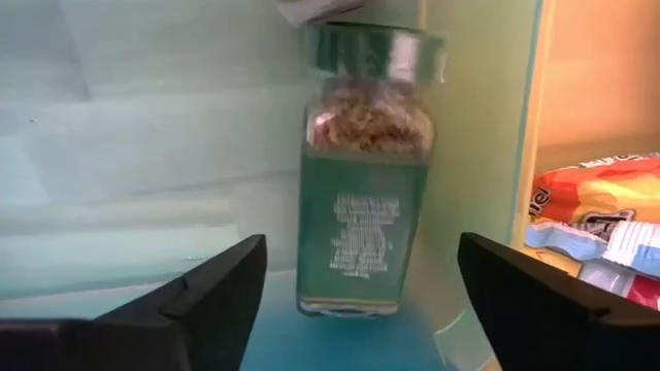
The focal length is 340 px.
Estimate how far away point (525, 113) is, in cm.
14.2
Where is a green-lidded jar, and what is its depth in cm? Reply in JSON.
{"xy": [367, 138], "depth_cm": 10.6}
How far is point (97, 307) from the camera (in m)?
0.177
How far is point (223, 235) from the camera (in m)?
0.163
